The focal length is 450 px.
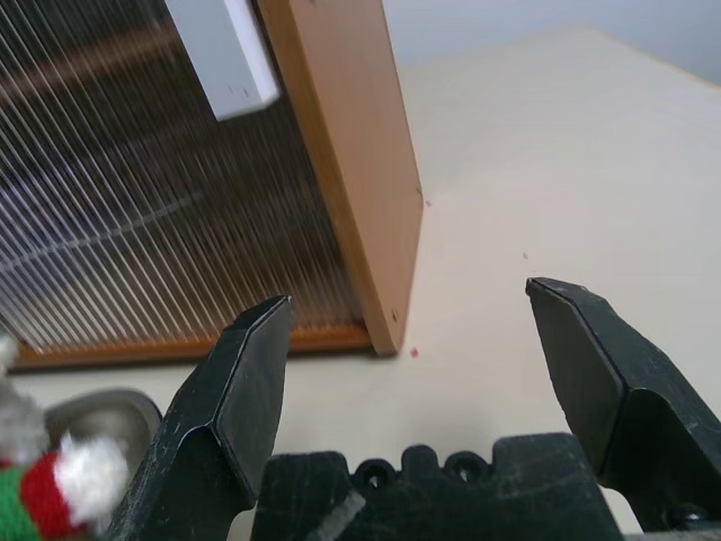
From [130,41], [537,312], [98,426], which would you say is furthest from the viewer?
[98,426]

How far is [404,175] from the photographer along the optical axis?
26.2 cm

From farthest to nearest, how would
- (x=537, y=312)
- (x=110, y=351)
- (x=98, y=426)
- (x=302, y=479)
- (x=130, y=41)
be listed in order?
(x=110, y=351) → (x=98, y=426) → (x=130, y=41) → (x=537, y=312) → (x=302, y=479)

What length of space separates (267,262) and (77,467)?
0.344 feet

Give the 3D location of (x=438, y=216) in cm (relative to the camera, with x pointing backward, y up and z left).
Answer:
(-30.2, 3.6, -5.6)

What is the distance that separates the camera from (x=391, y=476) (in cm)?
6.1

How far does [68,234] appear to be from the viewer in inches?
8.20

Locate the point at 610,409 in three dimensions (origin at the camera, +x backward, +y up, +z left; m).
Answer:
(-0.068, -0.021, -0.039)

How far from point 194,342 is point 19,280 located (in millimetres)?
100

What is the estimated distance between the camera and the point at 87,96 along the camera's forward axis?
0.165 metres

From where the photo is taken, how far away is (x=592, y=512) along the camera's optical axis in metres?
0.053

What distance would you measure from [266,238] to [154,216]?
0.051 metres

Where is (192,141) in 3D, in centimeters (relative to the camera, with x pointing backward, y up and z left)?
(-16.8, 4.9, 6.3)

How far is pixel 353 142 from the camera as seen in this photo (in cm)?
17.1

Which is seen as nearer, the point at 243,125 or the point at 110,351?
the point at 243,125

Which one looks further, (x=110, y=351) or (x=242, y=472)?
(x=110, y=351)

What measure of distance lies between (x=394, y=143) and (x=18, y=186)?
0.181 metres

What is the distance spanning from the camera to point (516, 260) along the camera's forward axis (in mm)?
241

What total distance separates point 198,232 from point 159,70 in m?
0.067

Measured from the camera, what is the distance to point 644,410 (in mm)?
64

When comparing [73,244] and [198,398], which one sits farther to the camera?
[73,244]

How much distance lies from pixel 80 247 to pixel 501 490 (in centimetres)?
22.1

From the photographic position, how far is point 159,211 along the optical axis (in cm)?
19.2
